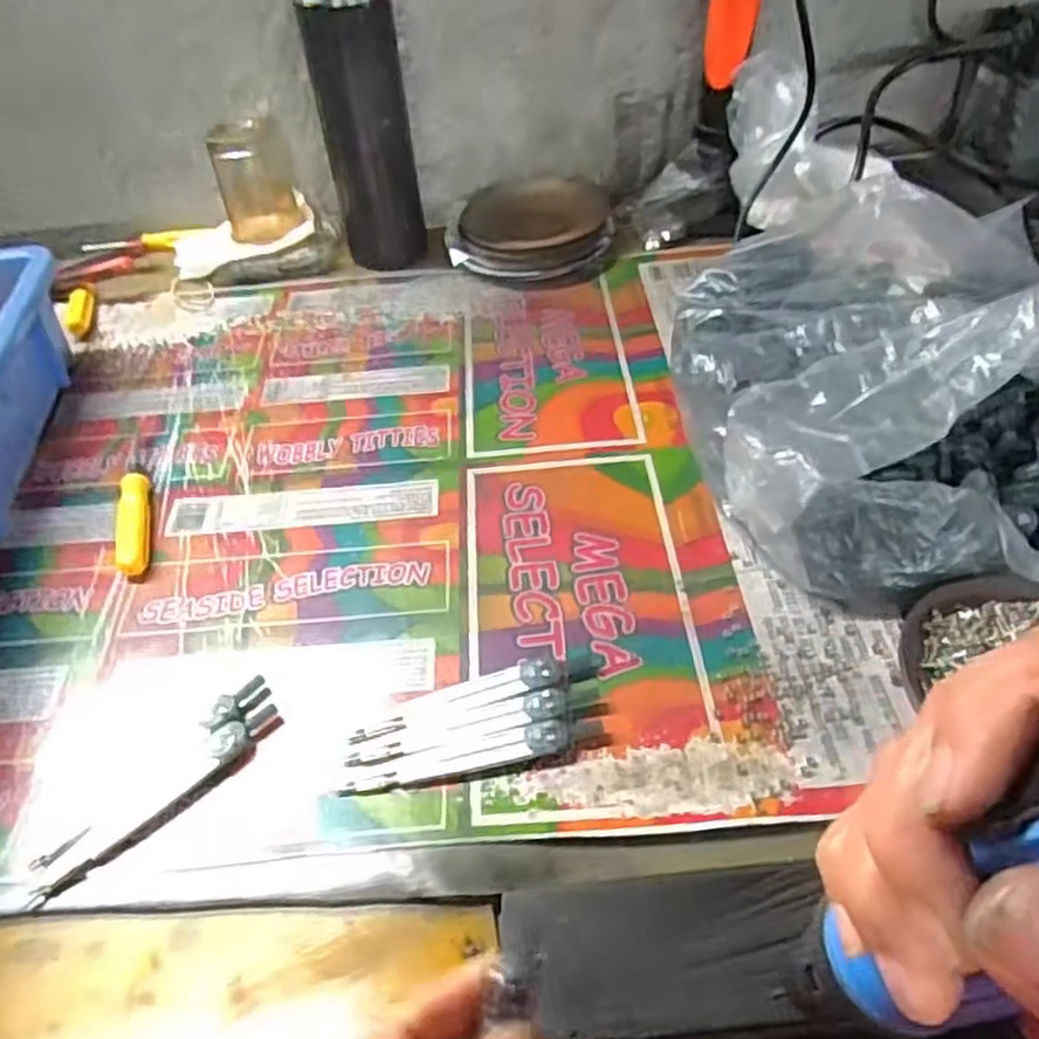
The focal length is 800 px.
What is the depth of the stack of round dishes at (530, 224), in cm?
65.1
